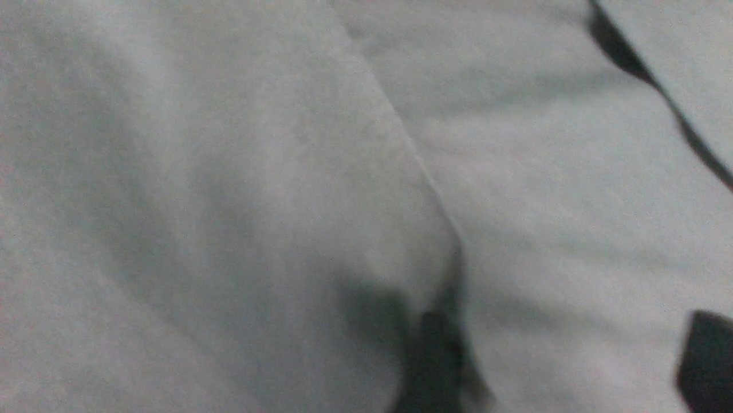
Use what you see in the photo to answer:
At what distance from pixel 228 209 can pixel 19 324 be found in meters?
0.067

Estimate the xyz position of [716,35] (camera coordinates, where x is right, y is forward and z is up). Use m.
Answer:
(0.105, 0.161, 0.056)

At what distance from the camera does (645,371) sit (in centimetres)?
15.9

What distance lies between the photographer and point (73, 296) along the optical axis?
0.486ft

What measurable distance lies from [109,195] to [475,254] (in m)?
0.108

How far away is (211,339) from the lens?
0.491ft

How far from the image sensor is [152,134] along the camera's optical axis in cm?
15.1

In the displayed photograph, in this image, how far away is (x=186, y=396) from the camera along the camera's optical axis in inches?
5.87

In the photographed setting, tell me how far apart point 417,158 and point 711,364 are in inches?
3.50

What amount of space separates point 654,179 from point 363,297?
9.6 centimetres

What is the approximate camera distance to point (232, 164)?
0.497 ft

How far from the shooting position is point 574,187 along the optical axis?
0.520 feet

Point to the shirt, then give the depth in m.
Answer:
[229, 172], 0.151 m

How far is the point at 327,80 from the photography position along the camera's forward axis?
0.153 m

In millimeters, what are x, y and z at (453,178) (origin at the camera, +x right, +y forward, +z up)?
(23, 156, 11)
